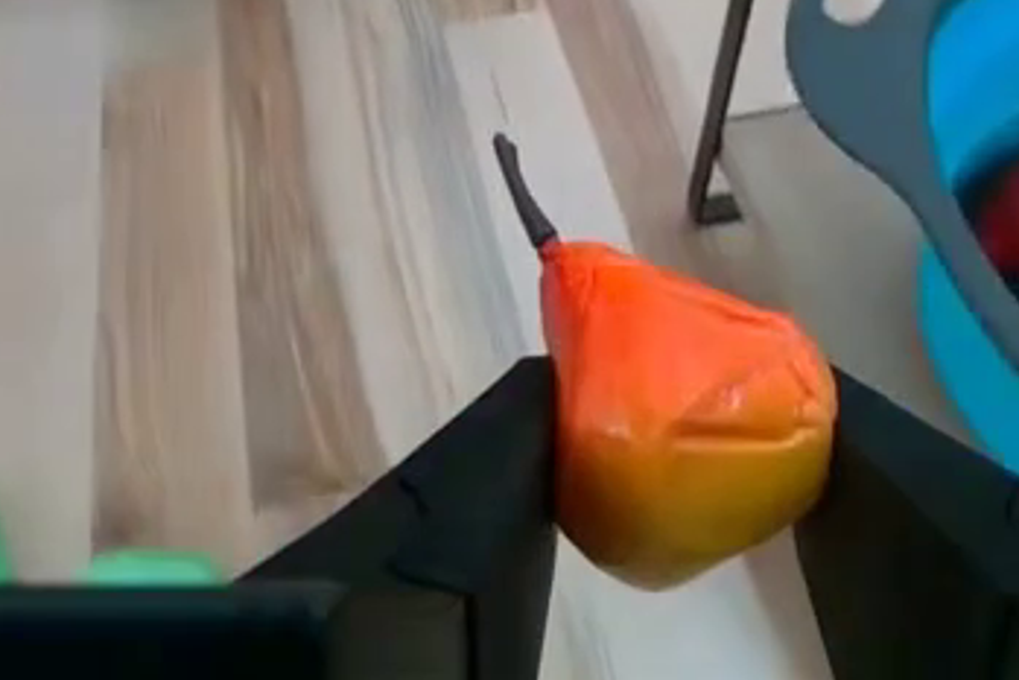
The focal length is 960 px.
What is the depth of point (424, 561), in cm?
6.1
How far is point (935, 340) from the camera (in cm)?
23.7
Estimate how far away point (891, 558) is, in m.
0.075
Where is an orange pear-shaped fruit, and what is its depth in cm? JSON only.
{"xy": [696, 389], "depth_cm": 8.5}
